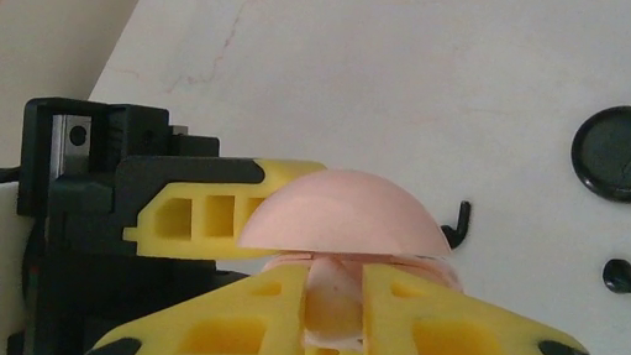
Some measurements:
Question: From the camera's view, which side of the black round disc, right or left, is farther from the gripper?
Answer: right

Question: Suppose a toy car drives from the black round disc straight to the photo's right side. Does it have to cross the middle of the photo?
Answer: no

